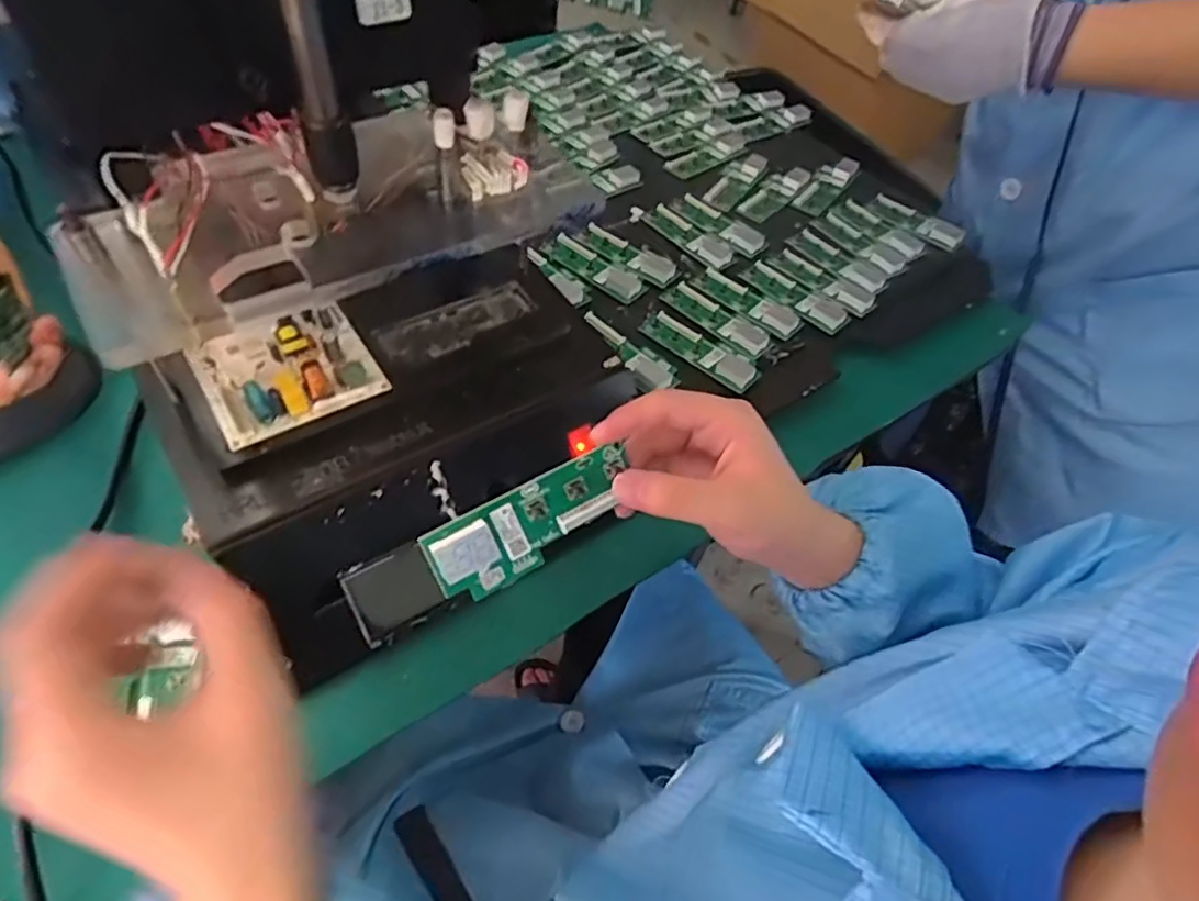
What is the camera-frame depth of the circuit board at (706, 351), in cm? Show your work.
Opposite edges: (645, 319), (753, 383)
Actual size across the view ≈ 9.9 cm
Size in pixels = √((753 − 645)² + (383 − 319)²) = 126 px
Focal length ≈ 680 px
Distance = focal length × actual size ÷ size in pixels = 680 × 9.9 ÷ 126 = 53.4 cm
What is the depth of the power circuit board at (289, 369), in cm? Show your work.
Opposite edges: (207, 403), (361, 340)
Actual size across the view ≈ 9.5 cm
Size in pixels = √((361 − 207)² + (403 − 340)²) = 166 px
Distance = focal length × actual size ÷ size in pixels = 680 × 9.5 ÷ 166 = 38.9 cm
